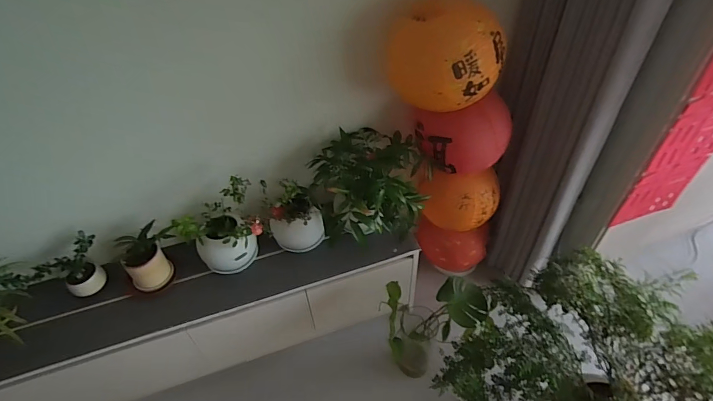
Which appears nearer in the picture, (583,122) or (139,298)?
(583,122)

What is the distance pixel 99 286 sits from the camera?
4.243ft

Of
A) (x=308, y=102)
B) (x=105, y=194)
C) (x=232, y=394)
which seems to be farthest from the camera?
(x=308, y=102)

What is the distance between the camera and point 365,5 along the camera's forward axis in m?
1.422

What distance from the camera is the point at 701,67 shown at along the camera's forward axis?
92.9cm

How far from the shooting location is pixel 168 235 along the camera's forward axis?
1281 mm

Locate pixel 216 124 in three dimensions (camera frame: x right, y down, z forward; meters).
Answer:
(-0.457, -0.249, 1.299)

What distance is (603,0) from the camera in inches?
38.03

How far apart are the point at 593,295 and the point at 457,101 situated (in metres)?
0.626

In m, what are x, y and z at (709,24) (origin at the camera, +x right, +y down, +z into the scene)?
(0.782, -0.390, 0.881)

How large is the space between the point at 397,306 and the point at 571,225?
72.9 centimetres

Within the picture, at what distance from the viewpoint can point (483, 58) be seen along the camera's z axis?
36.81 inches

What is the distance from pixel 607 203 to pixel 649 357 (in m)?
0.479

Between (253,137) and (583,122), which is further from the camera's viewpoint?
(253,137)

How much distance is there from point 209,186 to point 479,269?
1214 mm

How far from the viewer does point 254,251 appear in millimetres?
1328

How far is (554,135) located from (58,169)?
59.41 inches

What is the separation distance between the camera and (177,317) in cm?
136.6

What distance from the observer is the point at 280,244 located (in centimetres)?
135.0

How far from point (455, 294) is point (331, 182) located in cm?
49.6

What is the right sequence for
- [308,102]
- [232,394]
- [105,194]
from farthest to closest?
[308,102]
[105,194]
[232,394]

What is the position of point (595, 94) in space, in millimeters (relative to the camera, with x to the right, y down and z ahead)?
(638, -284, 1063)

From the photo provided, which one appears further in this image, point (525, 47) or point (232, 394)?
point (525, 47)
